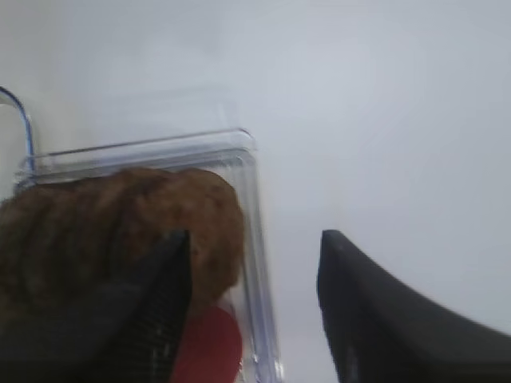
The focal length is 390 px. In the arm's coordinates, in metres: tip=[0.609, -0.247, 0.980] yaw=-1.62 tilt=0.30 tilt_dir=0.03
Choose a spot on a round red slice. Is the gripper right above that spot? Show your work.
Round red slice: at (211, 345)
Going straight down, the gripper lands at: (260, 197)
Gap right in the image: about -0.031 m
Gap up in the image: about -0.095 m
Image right, in the arm's axes = (cos(yaw), sin(yaw)) = (cos(-1.62), sin(-1.62)) = (-0.049, -0.999)
Image up, in the arm's axes = (-sin(yaw), cos(yaw)) = (0.999, -0.049)
Move = gap right * image right + gap up * image up = -0.031 * (-0.049, -0.999) + (-0.095) * (0.999, -0.049) = (-0.093, 0.036) m
Goal = tip + move = (0.609, -0.247) + (-0.093, 0.036) = (0.516, -0.211) m
Length of the move = sqrt((-0.093)^2 + 0.036^2) = 0.100 m
Lined up (within 0.02 m)? 0.100 >= 0.02, so no
